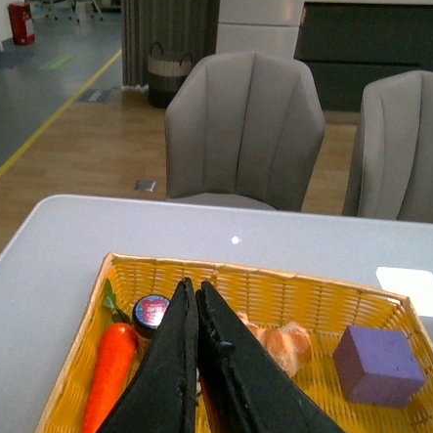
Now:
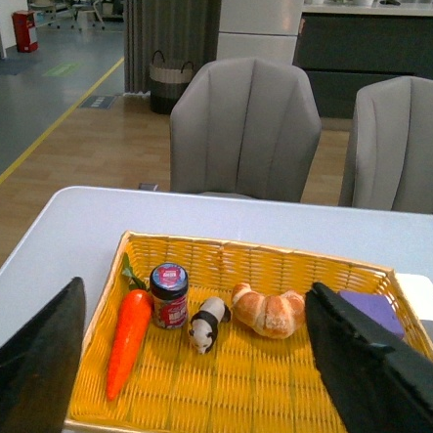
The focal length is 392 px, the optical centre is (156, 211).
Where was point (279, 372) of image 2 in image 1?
hidden
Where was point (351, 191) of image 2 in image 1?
[357, 193]
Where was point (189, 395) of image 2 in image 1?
out of view
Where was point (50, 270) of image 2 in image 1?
[27, 293]
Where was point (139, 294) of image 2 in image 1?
[121, 328]
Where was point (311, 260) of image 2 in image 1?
[316, 285]
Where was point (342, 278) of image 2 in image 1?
[351, 305]
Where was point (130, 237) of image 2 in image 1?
[113, 259]
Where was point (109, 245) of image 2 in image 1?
[94, 262]
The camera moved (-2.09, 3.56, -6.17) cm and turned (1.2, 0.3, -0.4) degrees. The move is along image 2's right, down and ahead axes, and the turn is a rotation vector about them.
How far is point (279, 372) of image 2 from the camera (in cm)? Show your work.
Match in image 1: hidden, so can't triangulate
Depth by eye ≈ 45.3 cm
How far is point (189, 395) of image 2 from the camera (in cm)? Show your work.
Match in image 1: out of view, so can't triangulate
Depth by eye ≈ 42.9 cm
